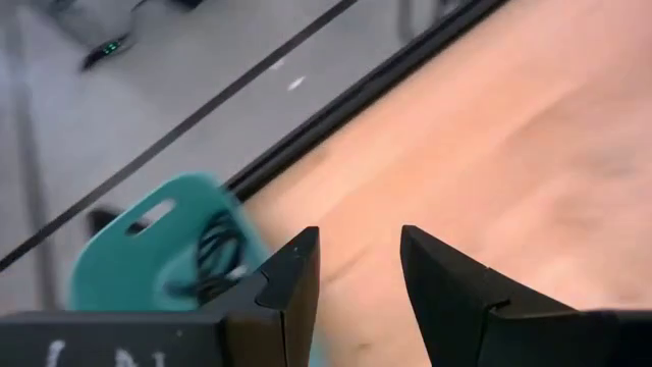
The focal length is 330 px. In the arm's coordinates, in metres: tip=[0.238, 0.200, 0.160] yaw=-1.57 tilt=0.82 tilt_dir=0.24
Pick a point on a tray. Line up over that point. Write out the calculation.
Tray: pixel (143, 254)
Spot straight below the gripper: (397, 300)
Error right in the image ≈ -0.218 m
Error up in the image ≈ 0.042 m
Image right, in the arm's axes = (cos(yaw), sin(yaw)) = (cos(-1.57), sin(-1.57)) = (0.001, -1.000)
Image up, in the arm's axes = (-sin(yaw), cos(yaw)) = (1.000, 0.001)
Move = error right × image right + error up × image up = -0.218 × (0.001, -1.000) + 0.042 × (1.000, 0.001) = (0.042, 0.218) m
Goal = tip + move = (0.238, 0.200) + (0.042, 0.218) = (0.280, 0.418) m
Distance to move = √(0.042² + 0.218²) = 0.222 m
Lined up before moving (within 0.02 m)? 0.222 ≥ 0.02, so no
